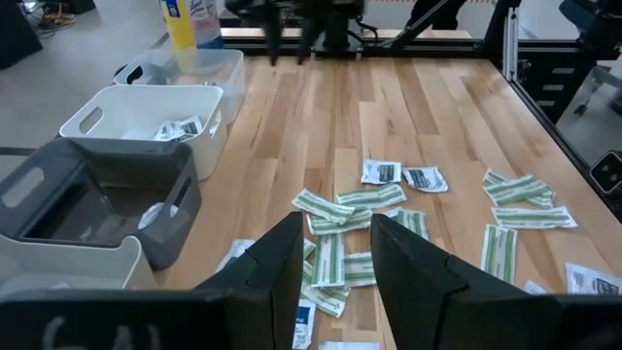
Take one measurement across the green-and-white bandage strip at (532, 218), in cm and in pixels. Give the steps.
Physical span ~ 9.2 cm
Opposite edges: (496, 219), (572, 217)
Apparent span = sqrt((572 - 496)**2 + (219 - 217)**2) = 76 px
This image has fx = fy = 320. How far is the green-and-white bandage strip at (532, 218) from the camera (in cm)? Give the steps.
Distance = focal length * physical span / apparent span = 320 * 9.2 / 76 = 38.7 cm
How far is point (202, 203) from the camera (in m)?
0.422
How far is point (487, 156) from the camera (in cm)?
48.3
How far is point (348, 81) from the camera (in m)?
0.666
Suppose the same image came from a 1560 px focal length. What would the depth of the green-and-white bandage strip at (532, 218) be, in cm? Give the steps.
Distance = focal length * physical span / apparent span = 1560 * 9.2 / 76 = 188.8 cm
